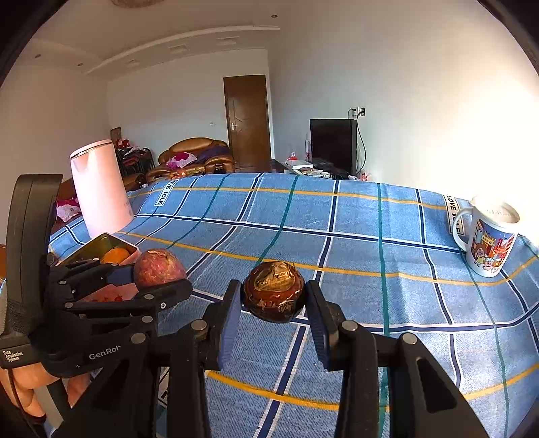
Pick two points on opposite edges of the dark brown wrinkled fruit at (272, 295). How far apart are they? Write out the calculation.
Actual size ≈ 3.5 cm
Edges: (271, 322), (275, 261)
Size in pixels = sqrt((275 - 271)^2 + (322 - 261)^2) = 61 px
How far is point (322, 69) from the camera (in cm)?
163.2
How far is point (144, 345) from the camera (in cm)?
5.7
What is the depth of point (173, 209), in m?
0.42
